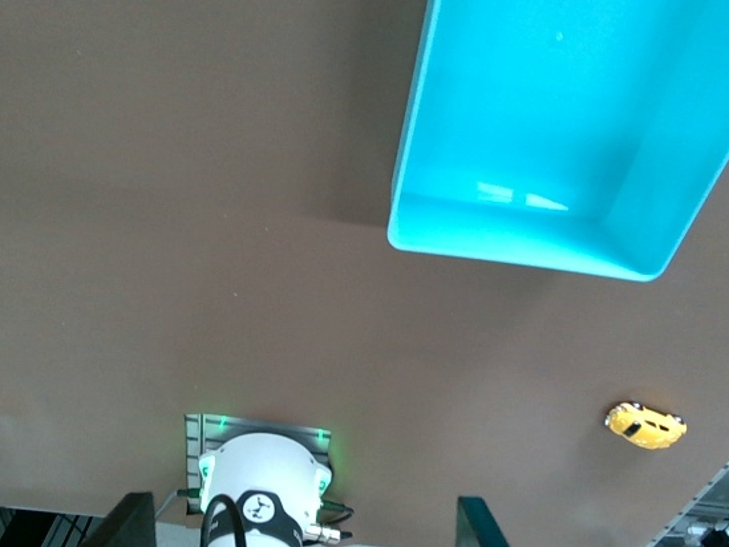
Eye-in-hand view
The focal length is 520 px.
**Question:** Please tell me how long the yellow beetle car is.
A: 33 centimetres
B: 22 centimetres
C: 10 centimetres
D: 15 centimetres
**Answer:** C

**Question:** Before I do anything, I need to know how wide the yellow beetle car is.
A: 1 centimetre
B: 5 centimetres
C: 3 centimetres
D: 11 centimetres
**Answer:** B

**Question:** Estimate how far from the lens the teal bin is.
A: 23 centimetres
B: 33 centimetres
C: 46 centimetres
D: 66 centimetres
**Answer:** C

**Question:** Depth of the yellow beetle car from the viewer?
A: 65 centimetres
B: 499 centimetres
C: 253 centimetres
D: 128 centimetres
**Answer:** A

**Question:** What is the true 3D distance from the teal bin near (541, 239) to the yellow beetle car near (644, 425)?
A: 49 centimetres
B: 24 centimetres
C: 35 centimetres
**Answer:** C

